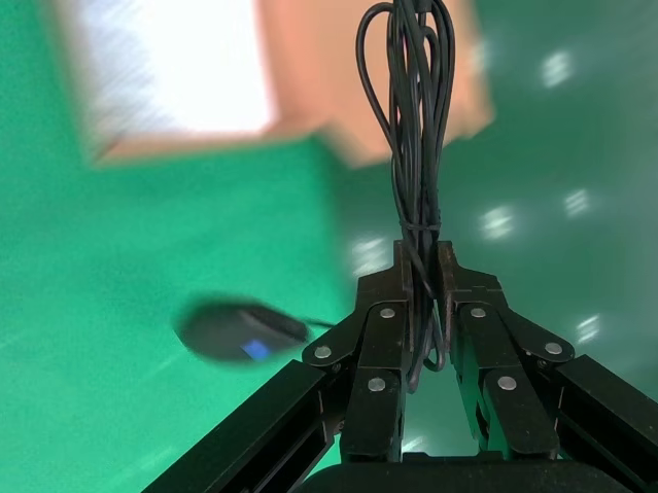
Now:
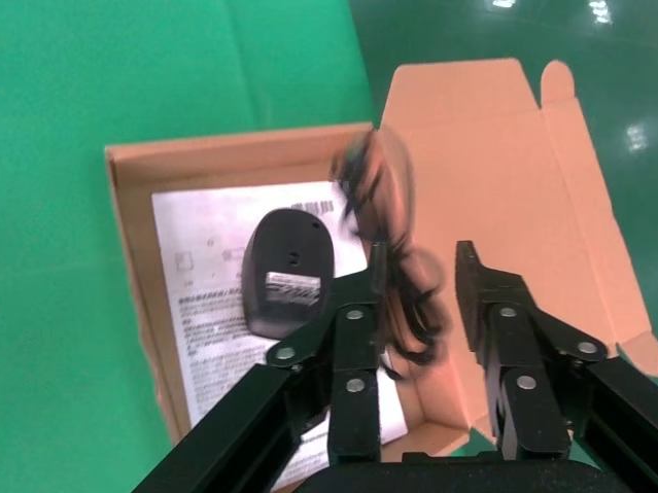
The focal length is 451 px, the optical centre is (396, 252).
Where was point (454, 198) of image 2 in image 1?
out of view
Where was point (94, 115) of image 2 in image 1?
out of view
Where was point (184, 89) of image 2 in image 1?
out of view
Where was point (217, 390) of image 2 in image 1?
[104, 72]
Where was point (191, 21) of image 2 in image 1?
out of view
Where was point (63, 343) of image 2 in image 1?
out of view
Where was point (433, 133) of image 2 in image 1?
out of view
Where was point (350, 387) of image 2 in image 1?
on the gripper
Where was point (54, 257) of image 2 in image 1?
out of view
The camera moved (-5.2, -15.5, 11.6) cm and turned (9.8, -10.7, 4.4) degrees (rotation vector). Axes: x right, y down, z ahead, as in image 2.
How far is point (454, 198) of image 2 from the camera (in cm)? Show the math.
Same point in image 1: out of view, so can't triangulate
Estimated depth ≈ 37.3 cm
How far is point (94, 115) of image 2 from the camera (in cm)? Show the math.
Same point in image 1: out of view, so can't triangulate
Estimated depth ≈ 30.2 cm
